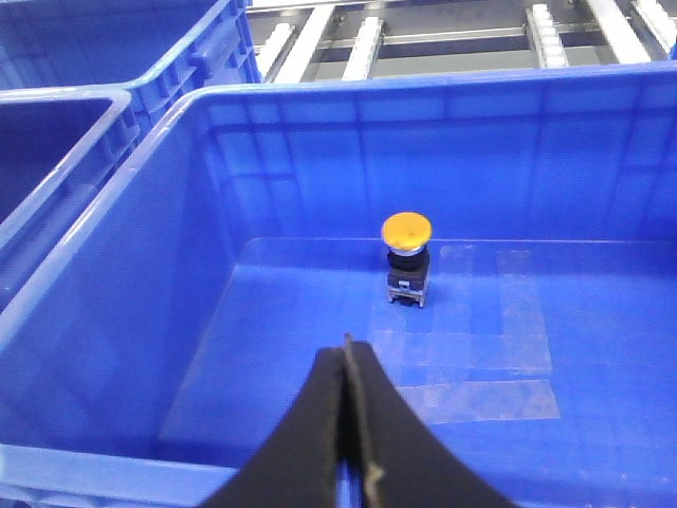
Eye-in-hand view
Give your best guess for how wide the yellow button at 407,230 is.
3.7 cm
camera to the metal bar at 294,66 distance pls
81.1 cm
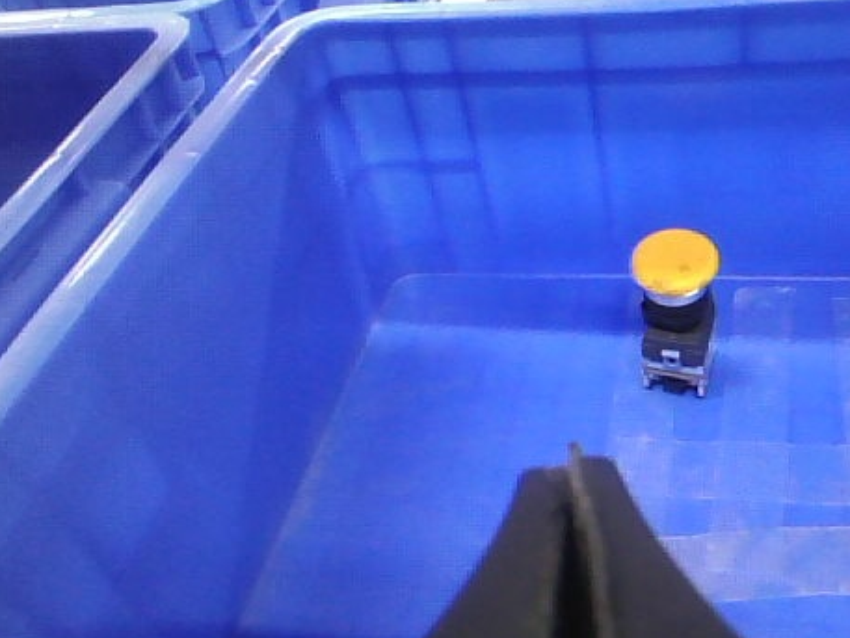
camera to the yellow button at 676,261 distance pls
39.6 cm
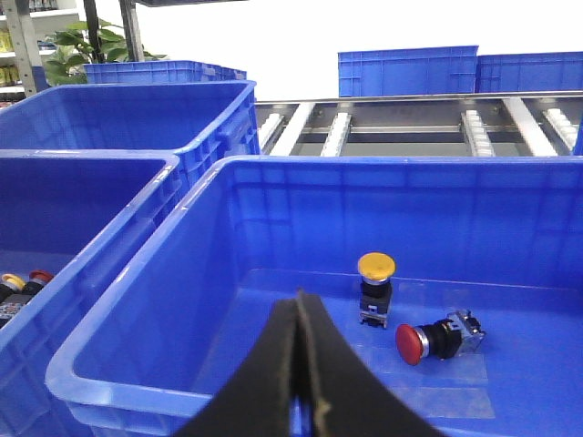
camera to the metal bar at 537,141 distance pls
84.0 cm
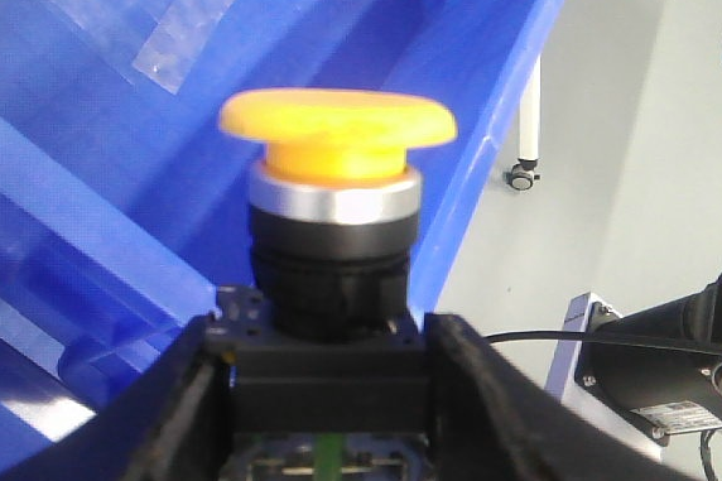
camera to the yellow-capped button at 326,136 distance pls
9.7 cm
